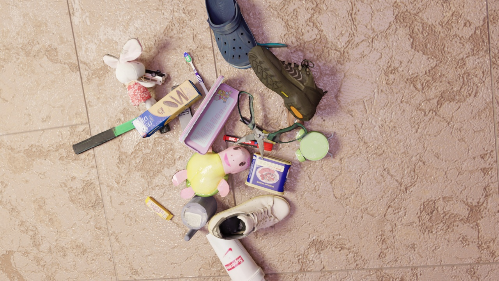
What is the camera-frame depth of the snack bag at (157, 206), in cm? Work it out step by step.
Opposite edges: (146, 198), (171, 219)
Real span across the line of sight ≈ 10.1 cm
Apparent span = √((171 - 146)² + (219 - 198)²) = 33 px
Focal length ≈ 360 px
Depth = focal length × real span / apparent span = 360 × 10.1 / 33 = 110.2 cm
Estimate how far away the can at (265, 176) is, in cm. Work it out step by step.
Opposite edges: (249, 168), (286, 178)
Real span across the line of sight ≈ 11.0 cm
Apparent span = √((286 - 249)² + (178 - 168)²) = 38 px
Depth = focal length × real span / apparent span = 360 × 11.0 / 38 = 104.2 cm
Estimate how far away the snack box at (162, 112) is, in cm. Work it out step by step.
Opposite edges: (138, 131), (195, 87)
Real span across the line of sight ≈ 20.8 cm
Apparent span = √((195 - 138)² + (131 - 87)²) = 72 px
Depth = focal length × real span / apparent span = 360 × 20.8 / 72 = 104.0 cm
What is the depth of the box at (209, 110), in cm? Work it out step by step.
Opposite edges: (230, 86), (191, 148)
Real span across the line of sight ≈ 20.1 cm
Apparent span = √((230 - 191)² + (148 - 86)²) = 73 px
Depth = focal length × real span / apparent span = 360 × 20.1 / 73 = 99.1 cm
